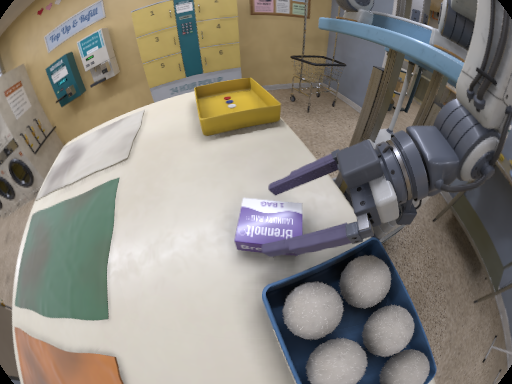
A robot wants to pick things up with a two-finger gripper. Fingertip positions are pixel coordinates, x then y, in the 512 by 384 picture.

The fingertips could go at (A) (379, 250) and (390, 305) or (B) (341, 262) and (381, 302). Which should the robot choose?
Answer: B

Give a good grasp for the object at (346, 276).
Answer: [[358, 252], [366, 314]]

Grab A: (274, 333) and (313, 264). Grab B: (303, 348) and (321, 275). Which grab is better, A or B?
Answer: B

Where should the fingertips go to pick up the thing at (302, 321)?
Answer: [[306, 275], [315, 348]]

